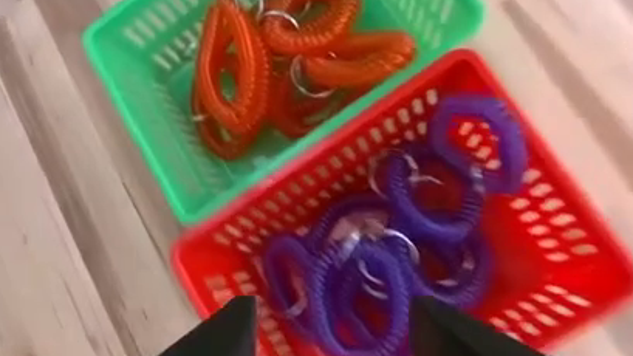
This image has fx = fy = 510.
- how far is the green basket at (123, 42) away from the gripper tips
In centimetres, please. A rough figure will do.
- Approx. 20 cm
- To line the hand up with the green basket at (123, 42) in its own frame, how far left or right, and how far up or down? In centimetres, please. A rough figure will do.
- 10 cm to the left; 6 cm up
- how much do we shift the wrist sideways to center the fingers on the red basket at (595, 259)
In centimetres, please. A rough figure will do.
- 10 cm to the right
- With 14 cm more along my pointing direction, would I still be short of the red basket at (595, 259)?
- No
